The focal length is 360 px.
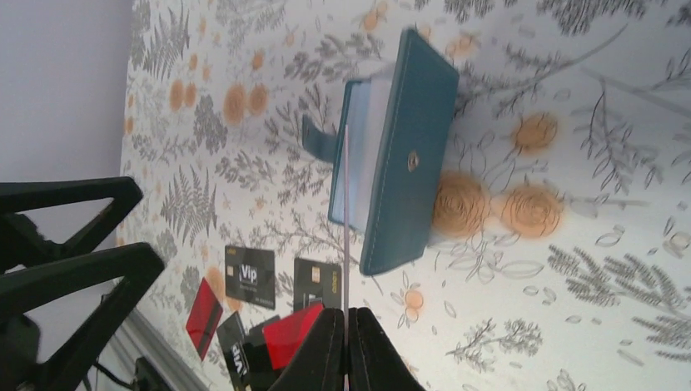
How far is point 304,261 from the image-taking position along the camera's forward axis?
11.52 inches

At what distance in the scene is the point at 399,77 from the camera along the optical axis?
0.148m

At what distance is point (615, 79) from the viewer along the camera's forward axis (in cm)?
15.8

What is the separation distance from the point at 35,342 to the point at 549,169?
265 mm

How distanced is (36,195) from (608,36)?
0.287 m

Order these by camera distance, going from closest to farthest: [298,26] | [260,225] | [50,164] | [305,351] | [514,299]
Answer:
[305,351]
[514,299]
[298,26]
[260,225]
[50,164]

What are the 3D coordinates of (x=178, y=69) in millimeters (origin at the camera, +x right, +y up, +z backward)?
(-216, 163, -459)

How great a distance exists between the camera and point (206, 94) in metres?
0.409

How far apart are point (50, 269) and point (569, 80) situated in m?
0.234

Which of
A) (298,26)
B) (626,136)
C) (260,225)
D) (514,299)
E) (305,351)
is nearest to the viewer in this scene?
(305,351)

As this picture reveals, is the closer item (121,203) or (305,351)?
(305,351)

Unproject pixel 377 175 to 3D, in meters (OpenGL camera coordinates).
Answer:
(0.014, 0.009, -0.154)

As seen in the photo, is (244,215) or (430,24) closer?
(430,24)

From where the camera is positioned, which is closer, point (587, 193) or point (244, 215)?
point (587, 193)

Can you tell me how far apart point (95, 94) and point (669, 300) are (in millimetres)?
735

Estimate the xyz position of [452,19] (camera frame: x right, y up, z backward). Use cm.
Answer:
(6.3, 10.4, -21.1)

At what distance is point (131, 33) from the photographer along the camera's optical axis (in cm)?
57.9

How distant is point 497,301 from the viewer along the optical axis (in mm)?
191

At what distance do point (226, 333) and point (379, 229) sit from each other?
0.945 ft

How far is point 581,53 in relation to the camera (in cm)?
16.7

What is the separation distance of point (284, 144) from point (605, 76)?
0.229 m

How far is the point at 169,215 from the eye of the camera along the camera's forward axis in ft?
1.550

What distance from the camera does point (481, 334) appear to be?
19.6cm
